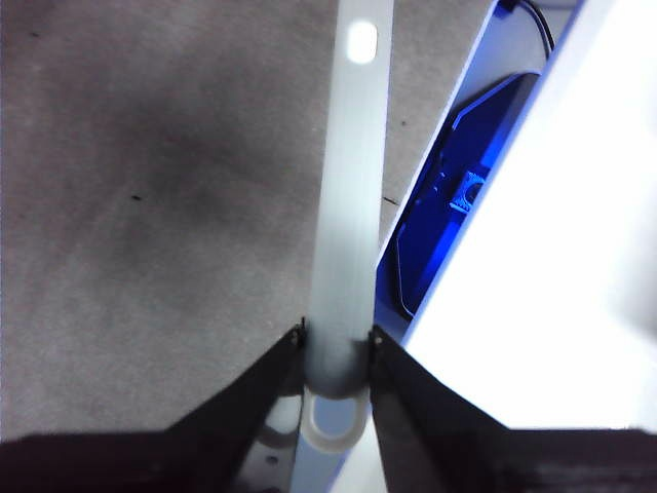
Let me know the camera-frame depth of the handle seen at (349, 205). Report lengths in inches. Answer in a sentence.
From the viewpoint of this photo, the handle seen at (349, 205) is 4.7 inches away.
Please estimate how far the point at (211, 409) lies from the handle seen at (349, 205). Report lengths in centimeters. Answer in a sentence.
The handle seen at (349, 205) lies at a distance from the point at (211, 409) of about 5.8 centimeters.
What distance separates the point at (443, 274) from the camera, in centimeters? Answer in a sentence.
Along the camera's viewing axis, the point at (443, 274) is 28.2 centimeters out.
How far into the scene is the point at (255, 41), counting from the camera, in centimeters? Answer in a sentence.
The distance between the lens and the point at (255, 41) is 28.4 centimeters.
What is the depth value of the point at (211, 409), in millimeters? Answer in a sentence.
The estimated depth of the point at (211, 409) from the camera is 86 millimeters.
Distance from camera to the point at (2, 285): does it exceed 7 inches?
Yes
